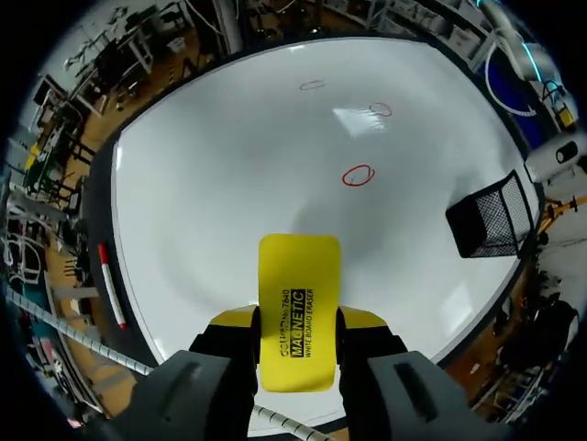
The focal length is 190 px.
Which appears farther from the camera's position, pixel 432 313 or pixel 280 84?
pixel 280 84

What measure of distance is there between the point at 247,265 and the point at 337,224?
0.339 ft

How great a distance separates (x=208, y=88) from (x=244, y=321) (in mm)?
343

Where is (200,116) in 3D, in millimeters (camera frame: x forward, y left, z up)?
(230, 147, 163)

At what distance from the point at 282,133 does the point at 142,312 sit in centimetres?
30.9

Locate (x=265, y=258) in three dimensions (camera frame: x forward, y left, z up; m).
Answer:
(0.100, 0.017, -0.018)

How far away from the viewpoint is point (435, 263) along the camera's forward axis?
0.614 ft

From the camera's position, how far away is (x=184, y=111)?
235mm

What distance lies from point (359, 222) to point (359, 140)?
104mm

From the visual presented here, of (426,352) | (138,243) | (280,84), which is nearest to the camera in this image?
(426,352)

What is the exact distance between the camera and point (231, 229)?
20.1 centimetres

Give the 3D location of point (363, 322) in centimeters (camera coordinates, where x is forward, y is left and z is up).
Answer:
(7.9, -3.1, -4.6)

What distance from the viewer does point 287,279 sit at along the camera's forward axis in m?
0.097

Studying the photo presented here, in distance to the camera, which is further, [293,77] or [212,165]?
[293,77]

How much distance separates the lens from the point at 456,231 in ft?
0.614

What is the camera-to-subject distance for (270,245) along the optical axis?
102 mm

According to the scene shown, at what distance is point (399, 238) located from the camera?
0.194m

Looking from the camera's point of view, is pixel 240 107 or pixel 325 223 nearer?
pixel 325 223

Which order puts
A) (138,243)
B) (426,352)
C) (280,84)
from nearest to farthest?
(426,352), (138,243), (280,84)

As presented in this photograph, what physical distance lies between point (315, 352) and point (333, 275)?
0.045m

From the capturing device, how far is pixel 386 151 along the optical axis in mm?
212

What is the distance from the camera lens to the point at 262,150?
21.5 centimetres

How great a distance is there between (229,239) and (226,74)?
0.943ft
